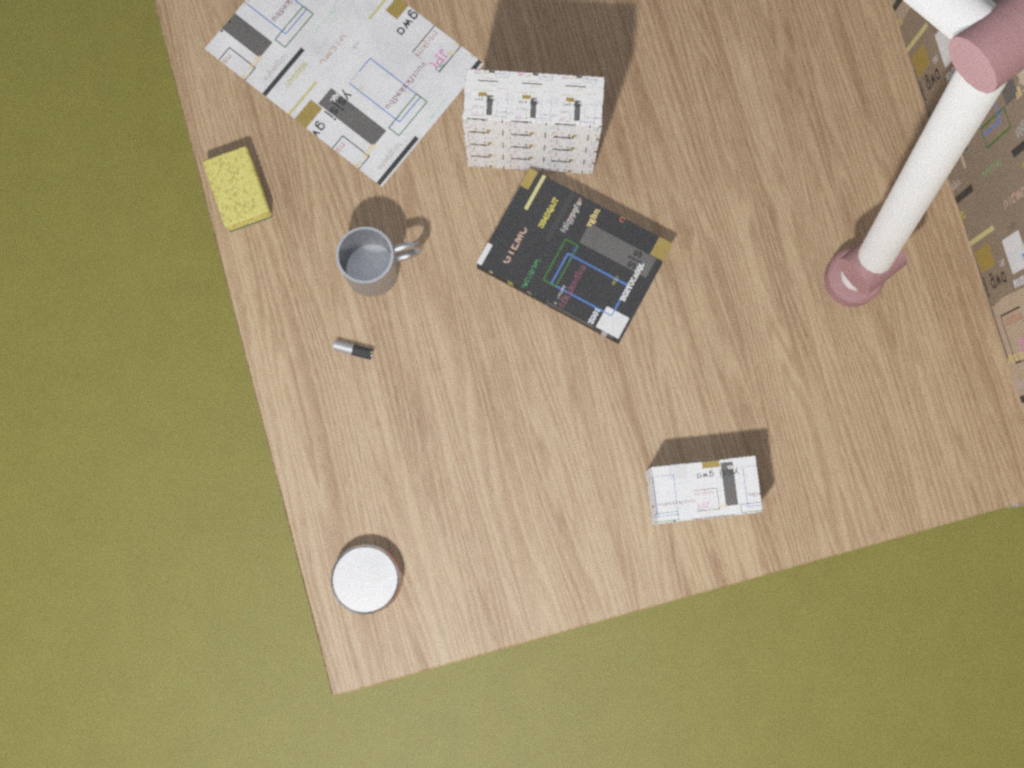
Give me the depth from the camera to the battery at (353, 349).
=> about 1.78 m
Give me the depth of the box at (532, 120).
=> about 1.62 m
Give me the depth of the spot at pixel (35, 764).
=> about 2.44 m
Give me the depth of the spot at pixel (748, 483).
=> about 1.69 m
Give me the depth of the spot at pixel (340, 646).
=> about 1.75 m
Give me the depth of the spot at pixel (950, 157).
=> about 1.31 m
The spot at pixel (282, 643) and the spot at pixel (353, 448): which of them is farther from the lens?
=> the spot at pixel (282, 643)
